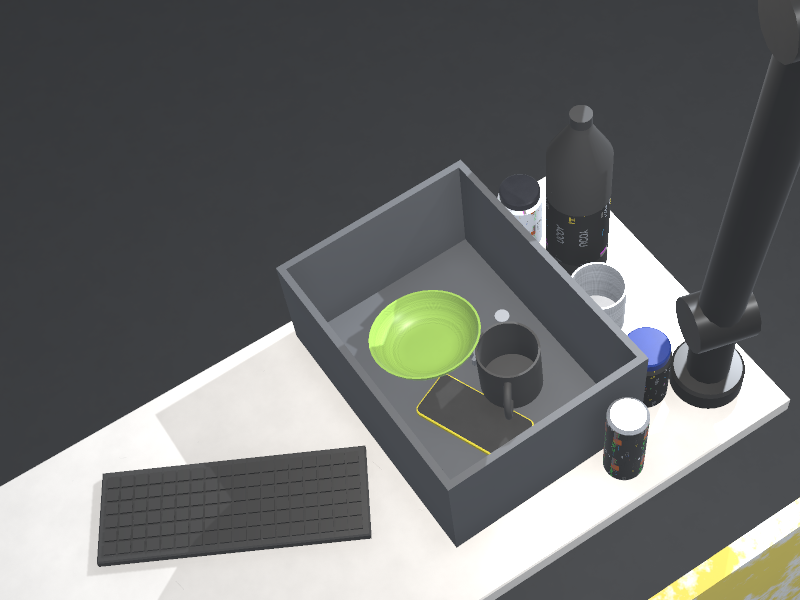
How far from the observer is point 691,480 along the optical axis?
2.604 metres

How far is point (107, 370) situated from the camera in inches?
113.52

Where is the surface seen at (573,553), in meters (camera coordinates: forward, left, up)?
(2.542, -0.342, -0.500)

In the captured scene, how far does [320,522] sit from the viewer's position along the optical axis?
1.671m

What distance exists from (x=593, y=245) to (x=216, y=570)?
672 mm

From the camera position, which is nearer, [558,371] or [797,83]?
[797,83]

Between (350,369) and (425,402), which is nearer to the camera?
(350,369)

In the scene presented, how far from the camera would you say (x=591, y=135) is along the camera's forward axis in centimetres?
163.9

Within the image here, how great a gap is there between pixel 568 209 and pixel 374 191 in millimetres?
1410

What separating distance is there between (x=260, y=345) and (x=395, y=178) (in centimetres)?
132.5

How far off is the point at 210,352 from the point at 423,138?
2.497 feet

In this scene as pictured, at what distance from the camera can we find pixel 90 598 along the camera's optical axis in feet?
5.441

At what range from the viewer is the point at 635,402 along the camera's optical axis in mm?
1589

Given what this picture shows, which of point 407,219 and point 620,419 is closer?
point 620,419

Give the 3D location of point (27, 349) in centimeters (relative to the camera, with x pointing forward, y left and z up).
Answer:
(293.5, 84.8, -11.3)

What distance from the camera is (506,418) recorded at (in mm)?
1684

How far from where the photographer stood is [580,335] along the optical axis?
5.617 feet
